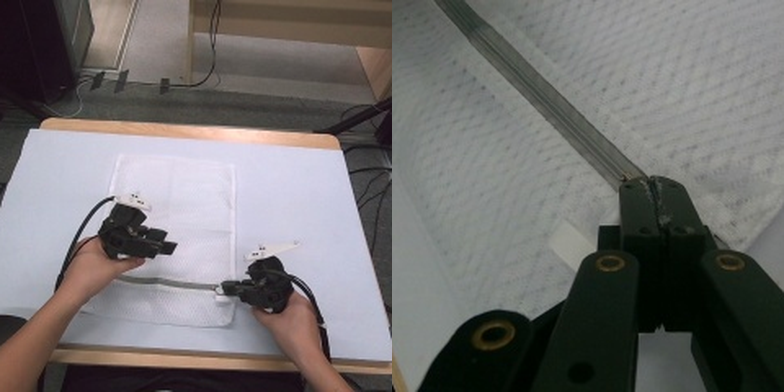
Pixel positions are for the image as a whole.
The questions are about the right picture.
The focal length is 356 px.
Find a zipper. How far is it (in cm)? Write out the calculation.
Location: (536, 92)
Edges: (528, 101), (546, 82)
Apparent size = √((546 - 528)² + (101 - 82)²) = 26 px
Real size ≈ 1.2 cm
Distance from the camera = focal length · real size / apparent size = 356 · 1.2 / 26 = 16.4 cm
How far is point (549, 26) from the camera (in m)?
0.172
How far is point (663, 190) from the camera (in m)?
0.091
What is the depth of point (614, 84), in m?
0.147
